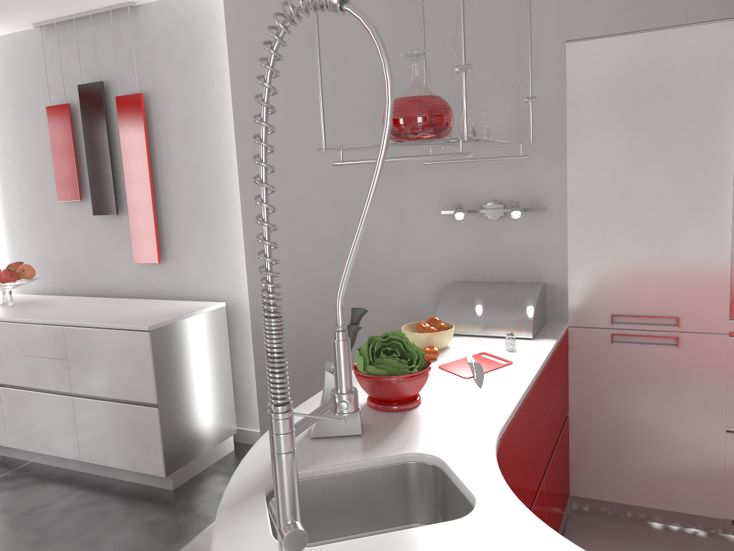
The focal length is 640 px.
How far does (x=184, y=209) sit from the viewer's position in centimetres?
377

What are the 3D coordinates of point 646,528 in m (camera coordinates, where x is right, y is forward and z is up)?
(1.19, 2.71, -1.08)

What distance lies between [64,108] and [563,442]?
11.4 feet

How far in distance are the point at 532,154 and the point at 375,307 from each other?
1025mm

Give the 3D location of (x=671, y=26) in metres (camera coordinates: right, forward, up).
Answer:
(1.14, 2.38, 0.93)

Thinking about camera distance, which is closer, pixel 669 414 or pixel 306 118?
pixel 669 414

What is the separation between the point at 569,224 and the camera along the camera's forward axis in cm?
265

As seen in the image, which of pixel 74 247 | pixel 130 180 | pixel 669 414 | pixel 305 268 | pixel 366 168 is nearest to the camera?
pixel 669 414

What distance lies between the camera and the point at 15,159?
431 centimetres

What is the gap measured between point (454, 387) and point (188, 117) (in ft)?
8.07

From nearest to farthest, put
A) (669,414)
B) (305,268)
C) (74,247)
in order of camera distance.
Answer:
(669,414), (305,268), (74,247)

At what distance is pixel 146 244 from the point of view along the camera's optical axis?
386cm

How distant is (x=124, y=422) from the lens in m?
3.29

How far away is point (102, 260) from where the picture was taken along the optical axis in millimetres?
4121

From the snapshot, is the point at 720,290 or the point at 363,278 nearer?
the point at 720,290

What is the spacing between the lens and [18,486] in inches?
135

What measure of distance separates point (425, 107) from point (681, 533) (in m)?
2.11

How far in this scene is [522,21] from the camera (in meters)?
2.60

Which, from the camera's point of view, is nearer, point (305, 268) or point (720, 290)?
point (720, 290)

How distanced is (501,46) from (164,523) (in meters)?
2.61

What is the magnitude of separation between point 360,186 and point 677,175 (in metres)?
1.36

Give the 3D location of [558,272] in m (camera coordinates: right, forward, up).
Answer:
(0.81, 2.70, 0.01)

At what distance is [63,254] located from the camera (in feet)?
14.0
